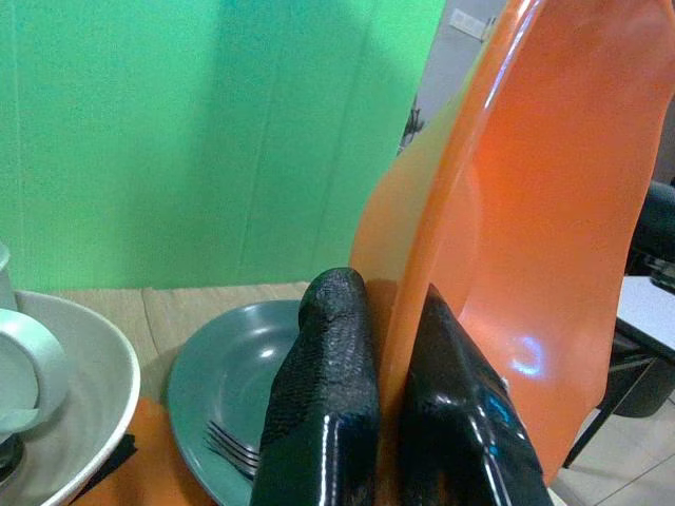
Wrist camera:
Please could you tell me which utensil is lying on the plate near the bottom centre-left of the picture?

It is a metal fork.

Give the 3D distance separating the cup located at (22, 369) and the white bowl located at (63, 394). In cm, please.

1.9 centimeters

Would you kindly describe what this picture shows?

A gripper with two black fingers holds up an orange dish above a table with a green plate, a fork and a pale bowl containing white crockery, in front of a green panel.

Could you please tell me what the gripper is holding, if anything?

An orange plate or shallow dish

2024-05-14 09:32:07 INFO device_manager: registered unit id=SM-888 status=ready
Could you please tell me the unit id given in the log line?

The unit id in the log line is SM-888.

